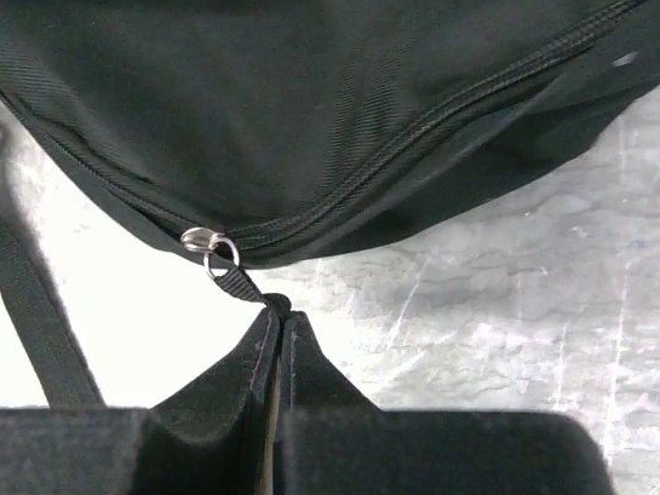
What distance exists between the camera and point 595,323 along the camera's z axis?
8.86 inches

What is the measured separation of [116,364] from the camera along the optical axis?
0.237 m

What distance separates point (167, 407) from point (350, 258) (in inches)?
5.97

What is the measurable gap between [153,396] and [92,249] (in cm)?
7.3

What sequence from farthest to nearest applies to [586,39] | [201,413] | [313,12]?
[313,12] > [586,39] > [201,413]

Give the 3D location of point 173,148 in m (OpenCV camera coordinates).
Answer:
(-0.056, -0.036, 0.187)

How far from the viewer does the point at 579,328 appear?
226 mm

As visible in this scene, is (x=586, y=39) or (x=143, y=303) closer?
(x=586, y=39)

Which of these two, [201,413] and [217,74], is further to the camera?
[217,74]

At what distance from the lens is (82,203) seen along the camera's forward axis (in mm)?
228

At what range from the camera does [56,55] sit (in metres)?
0.186

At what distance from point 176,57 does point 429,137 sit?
103 millimetres

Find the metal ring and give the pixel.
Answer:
(235, 253)

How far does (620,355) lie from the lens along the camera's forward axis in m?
0.226

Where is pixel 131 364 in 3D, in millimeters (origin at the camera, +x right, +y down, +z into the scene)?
(-92, 54, 237)

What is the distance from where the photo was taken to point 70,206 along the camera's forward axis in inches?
9.01

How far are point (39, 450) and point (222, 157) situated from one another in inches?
6.68

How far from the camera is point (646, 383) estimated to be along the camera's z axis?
0.744 ft
